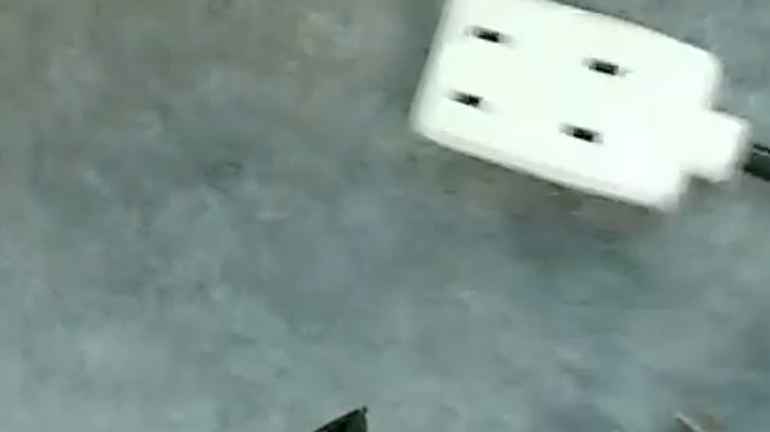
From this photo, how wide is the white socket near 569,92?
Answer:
1.3 inches
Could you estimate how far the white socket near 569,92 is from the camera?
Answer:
6.3 inches
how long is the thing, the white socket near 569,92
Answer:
2.5 inches
